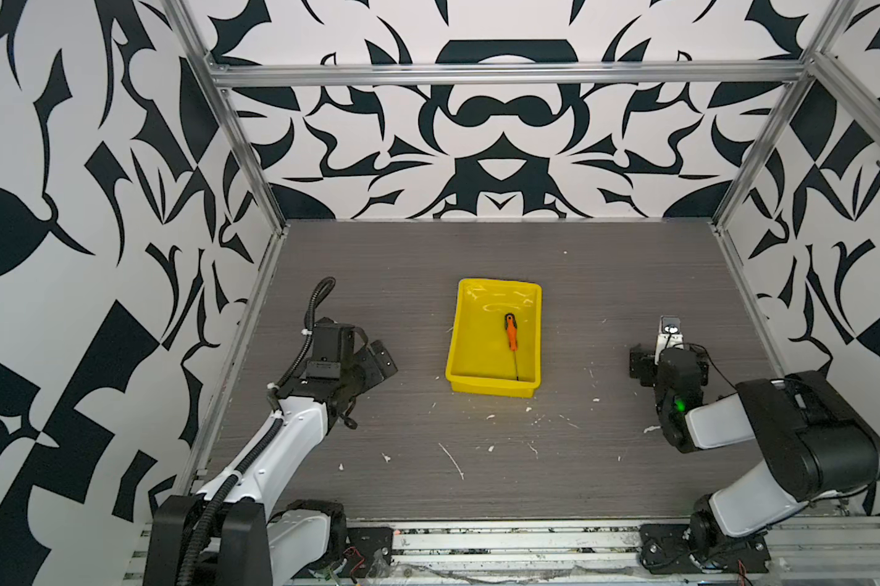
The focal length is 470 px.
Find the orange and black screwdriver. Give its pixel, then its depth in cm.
(510, 322), 100.9 cm
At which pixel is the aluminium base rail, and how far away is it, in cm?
(816, 548), 76.6 cm
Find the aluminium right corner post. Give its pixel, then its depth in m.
(787, 106), 0.996 m
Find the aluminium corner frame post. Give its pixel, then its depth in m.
(246, 155), 1.094 m
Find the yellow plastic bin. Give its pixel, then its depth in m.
(480, 361), 0.989 m
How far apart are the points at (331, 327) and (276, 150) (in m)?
0.616
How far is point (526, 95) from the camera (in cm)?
102.2
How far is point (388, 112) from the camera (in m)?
1.041
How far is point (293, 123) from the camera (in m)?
1.059
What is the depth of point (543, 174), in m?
1.185
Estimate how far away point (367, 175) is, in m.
1.177
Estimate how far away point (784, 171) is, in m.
1.041
